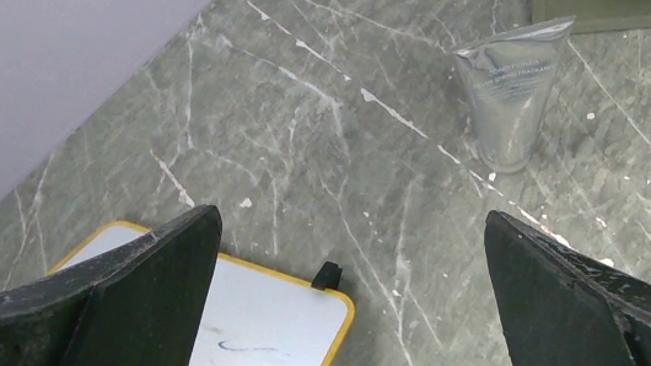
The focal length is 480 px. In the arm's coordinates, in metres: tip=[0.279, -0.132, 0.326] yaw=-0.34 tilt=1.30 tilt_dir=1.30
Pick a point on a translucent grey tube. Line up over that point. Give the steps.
Translucent grey tube: at (507, 69)
Where the gripper would land: (447, 318)
Offset right in the image: about 0.064 m
Offset up in the image: about 0.139 m
Image right, in the arm's axes = (cos(yaw), sin(yaw)) = (cos(-0.34), sin(-0.34)) = (0.943, -0.333)
Image up, in the arm's axes = (-sin(yaw), cos(yaw)) = (0.333, 0.943)
Move = offset right * image right + offset up * image up = 0.064 * (0.943, -0.333) + 0.139 * (0.333, 0.943) = (0.107, 0.110) m
Target = tip + move = (0.279, -0.132) + (0.107, 0.110) = (0.386, -0.022) m
Distance to move = sqrt(0.107^2 + 0.110^2) = 0.153 m
Lined up to begin with (within 0.02 m)? 0.153 >= 0.02, so no
